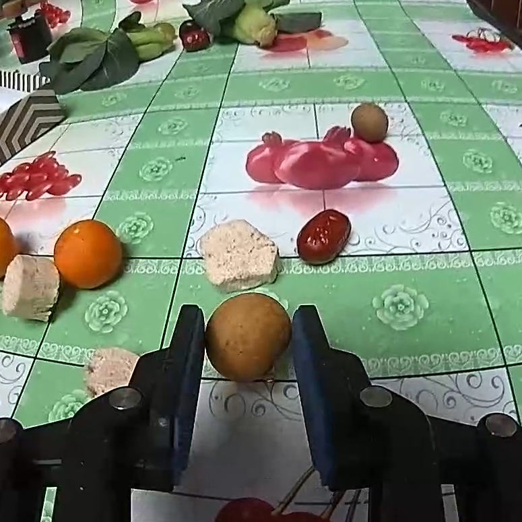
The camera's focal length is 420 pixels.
Picture-wise, does getting the red date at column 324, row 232 to the small round tan fruit at column 370, row 120 require moving it down or up?
Answer: up
Tell me: right or left, which way does the small round tan fruit at column 370, row 120 have to move to be centred across the width of the photo?
Answer: left
At a 30 millimeters opening, is the red date too wide for the gripper fingers?
Answer: no
